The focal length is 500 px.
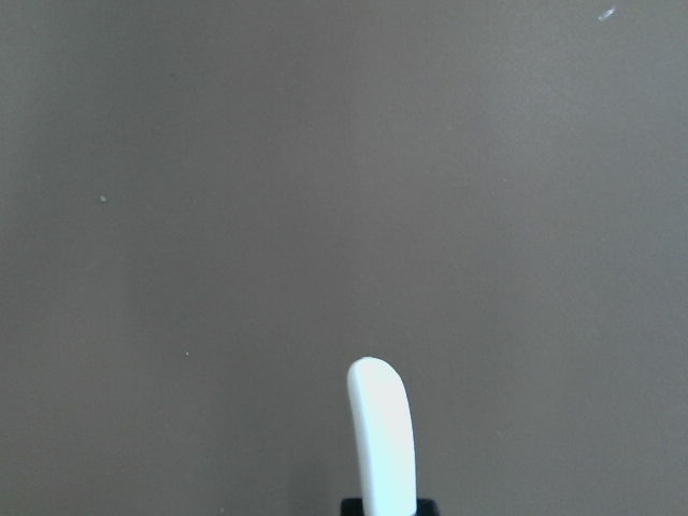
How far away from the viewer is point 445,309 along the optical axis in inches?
9.47

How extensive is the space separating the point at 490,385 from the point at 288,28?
0.22 m

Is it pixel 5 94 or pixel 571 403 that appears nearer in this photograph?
pixel 571 403

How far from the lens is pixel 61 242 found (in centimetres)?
27.0

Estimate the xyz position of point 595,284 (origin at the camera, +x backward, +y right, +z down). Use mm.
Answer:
(-235, 118, 13)

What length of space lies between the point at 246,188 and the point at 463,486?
0.590ft

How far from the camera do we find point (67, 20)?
29.3 cm

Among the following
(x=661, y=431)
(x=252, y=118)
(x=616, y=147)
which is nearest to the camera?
(x=661, y=431)

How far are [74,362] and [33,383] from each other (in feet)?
0.08

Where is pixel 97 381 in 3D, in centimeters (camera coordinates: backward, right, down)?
(-25.5, -12.7, 6.4)

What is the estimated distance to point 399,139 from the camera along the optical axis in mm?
257

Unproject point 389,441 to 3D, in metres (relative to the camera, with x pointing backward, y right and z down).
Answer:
(-0.143, 0.013, 0.053)

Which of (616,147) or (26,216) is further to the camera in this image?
(26,216)

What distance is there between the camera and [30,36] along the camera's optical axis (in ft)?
0.96

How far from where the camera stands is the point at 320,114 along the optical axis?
0.867 ft

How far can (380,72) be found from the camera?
26.4cm

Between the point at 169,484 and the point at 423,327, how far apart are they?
14.5 cm

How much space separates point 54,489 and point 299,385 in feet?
0.44

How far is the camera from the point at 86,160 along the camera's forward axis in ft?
0.91

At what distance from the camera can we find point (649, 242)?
235 mm

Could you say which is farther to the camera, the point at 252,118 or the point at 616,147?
the point at 252,118

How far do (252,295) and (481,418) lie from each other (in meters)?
0.13

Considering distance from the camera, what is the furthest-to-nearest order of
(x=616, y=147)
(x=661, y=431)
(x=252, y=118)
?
1. (x=252, y=118)
2. (x=616, y=147)
3. (x=661, y=431)
